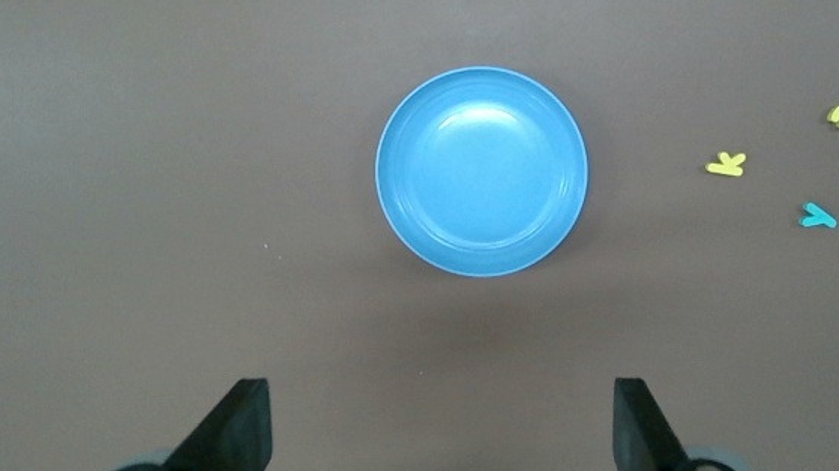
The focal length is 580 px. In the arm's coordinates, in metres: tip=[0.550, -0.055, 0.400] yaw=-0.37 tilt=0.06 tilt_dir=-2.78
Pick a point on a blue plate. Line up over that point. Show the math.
Blue plate: at (482, 171)
Going straight down, the gripper lands at: (489, 182)
Offset right in the image ~ -0.007 m
Offset up in the image ~ 0.009 m
Image right, in the arm's axes = (cos(yaw), sin(yaw)) = (cos(-0.37), sin(-0.37)) = (0.932, -0.362)
Image up, in the arm's axes = (-sin(yaw), cos(yaw)) = (0.362, 0.932)
Move = offset right * image right + offset up * image up = -0.007 * (0.932, -0.362) + 0.009 * (0.362, 0.932) = (-0.003, 0.011) m
Target = tip + move = (0.550, -0.055) + (-0.003, 0.011) = (0.547, -0.044) m
Distance to move = sqrt((-0.003)**2 + 0.011**2) = 0.011 m
Already lined up (within 0.02 m)? 0.011 < 0.02, so yes
